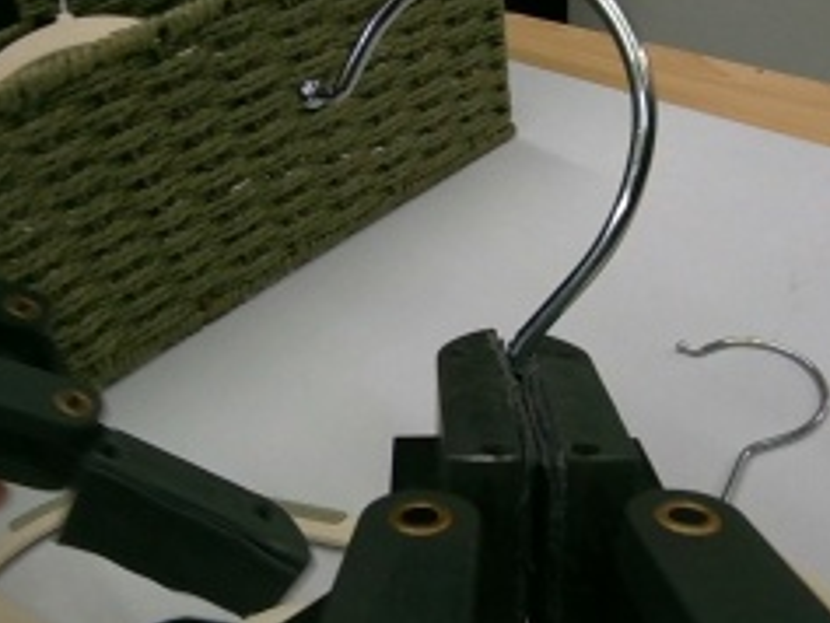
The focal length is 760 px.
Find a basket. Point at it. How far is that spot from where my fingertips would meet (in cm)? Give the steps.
Where the fingertips would meet: pixel (500, 393), depth: about 11.2 cm
Basket: pixel (134, 183), depth: about 27.9 cm
Forward = object depth - fingertip depth = 27.9 - 11.2 = 16.7 cm
Right of the fingertips: about -12.1 cm
Down from the fingertips: about -6.8 cm
Straight-line distance = sqrt(forward^2 + right^2 + down^2) = sqrt(16.7^2 + (-12.1)^2 + (-6.8)^2) = 21.7 cm
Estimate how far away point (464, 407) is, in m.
0.09
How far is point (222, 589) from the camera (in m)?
0.12
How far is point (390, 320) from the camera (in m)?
0.31
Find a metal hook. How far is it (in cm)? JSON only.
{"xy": [684, 348], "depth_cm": 27.0}
